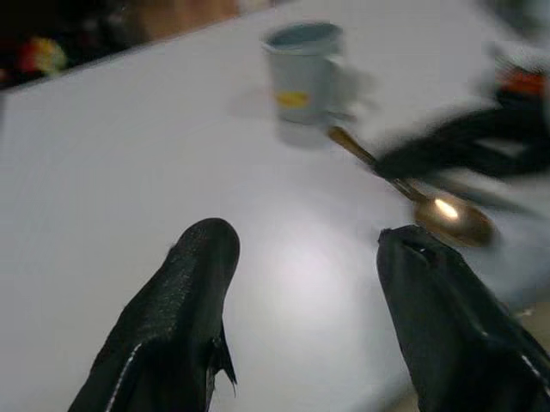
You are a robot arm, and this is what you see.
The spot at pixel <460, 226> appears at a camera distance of 22.9 centimeters.
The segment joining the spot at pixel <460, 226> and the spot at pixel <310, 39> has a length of 25.1 centimeters.
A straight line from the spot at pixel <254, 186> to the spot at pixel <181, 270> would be 24.5 centimeters long.
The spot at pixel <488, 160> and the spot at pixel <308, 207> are 13.5 centimeters apart.
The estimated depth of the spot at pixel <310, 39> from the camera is 37.1 centimeters.
